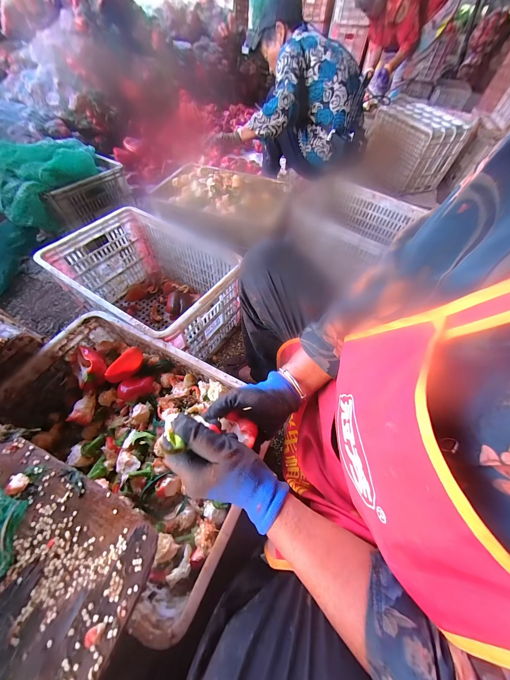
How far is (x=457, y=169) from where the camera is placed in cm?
151.0

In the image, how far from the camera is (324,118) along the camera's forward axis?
937 millimetres

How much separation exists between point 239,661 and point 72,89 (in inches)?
93.92

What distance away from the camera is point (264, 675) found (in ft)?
0.617

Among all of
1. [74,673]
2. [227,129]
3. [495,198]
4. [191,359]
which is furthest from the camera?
[227,129]

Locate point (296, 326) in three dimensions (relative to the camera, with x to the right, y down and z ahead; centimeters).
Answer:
(8.0, -2.5, 42.9)

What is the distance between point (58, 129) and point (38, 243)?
0.713m

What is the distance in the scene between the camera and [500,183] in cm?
15.3

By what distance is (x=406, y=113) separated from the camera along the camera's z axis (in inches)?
55.27

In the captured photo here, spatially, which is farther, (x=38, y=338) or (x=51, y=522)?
(x=38, y=338)

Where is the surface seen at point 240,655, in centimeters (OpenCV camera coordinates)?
(-1.3, 28.9, 20.5)

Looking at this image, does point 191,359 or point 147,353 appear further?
point 147,353

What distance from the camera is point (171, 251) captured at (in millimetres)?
847

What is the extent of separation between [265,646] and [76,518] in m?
0.256

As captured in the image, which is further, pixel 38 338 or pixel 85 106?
pixel 85 106

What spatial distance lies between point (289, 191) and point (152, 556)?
3.924 ft

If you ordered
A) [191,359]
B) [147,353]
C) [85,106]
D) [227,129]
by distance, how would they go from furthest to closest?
[227,129]
[85,106]
[147,353]
[191,359]

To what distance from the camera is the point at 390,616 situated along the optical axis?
185mm

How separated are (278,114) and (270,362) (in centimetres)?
99.1

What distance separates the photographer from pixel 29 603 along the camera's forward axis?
9.57 inches

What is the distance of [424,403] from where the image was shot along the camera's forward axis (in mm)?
144

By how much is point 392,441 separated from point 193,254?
2.590ft

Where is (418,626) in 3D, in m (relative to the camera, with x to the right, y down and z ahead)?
(0.129, 0.227, 0.178)
